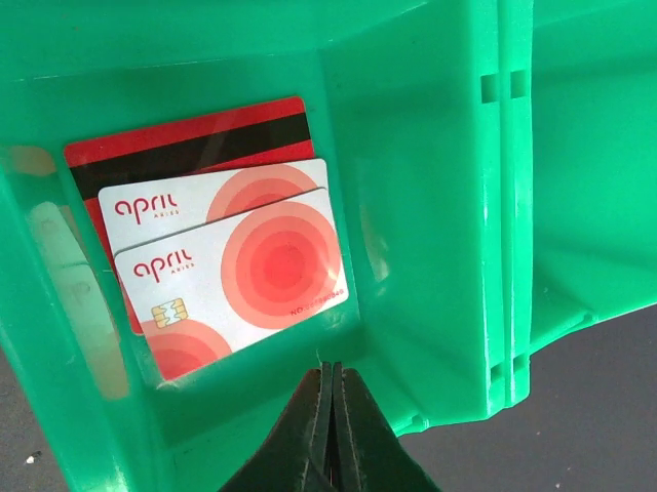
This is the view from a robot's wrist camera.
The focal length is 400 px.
Give the depth of point x=368, y=67 relative to the camera. Round it. Spell it out. five inches
Give the depth of point x=490, y=152 relative to the camera. Round it. Spell it out. four inches
Give the depth of point x=567, y=345 relative to the camera. Round it. Spell it out. twelve inches
Give the depth of point x=263, y=305 relative to the camera. Round it. Spell it out. seven inches
Give the depth of point x=321, y=254 relative to the camera. Round it. Spell it out. seven inches
Give the depth of point x=470, y=223 relative to the camera. Round it. Spell it out. five inches
Can you tell how far point x=434, y=53 is from the camera? Round it. Spell it out. four inches
